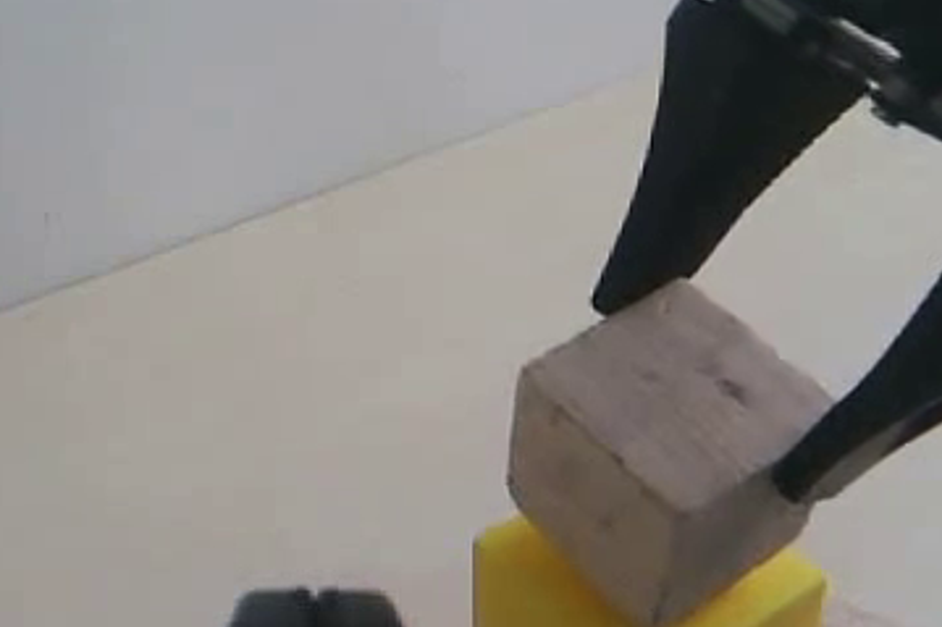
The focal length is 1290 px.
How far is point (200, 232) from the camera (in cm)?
72.5
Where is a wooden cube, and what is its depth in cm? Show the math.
Location: (652, 426)
Opposite edges: (567, 343), (770, 552)
Size in pixels = sqrt((770 - 567)^2 + (552 - 343)^2) = 291 px
True size ≈ 6.6 cm
Distance from the camera = focal length * true size / size in pixels = 1290 * 6.6 / 291 = 29.3 cm
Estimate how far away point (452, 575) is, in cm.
51.1
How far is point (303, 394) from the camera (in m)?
0.608
